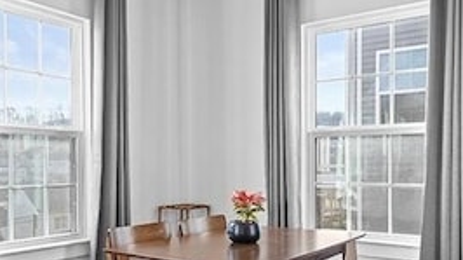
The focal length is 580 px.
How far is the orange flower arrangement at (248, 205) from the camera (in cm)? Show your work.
Edge pixels: (231, 202), (267, 202)
Physical span ≈ 16.3 cm
Apparent span = 267 - 231 = 36 px
Distance from the camera = focal length · physical span / apparent span = 580 · 16.3 / 36 = 262.6 cm
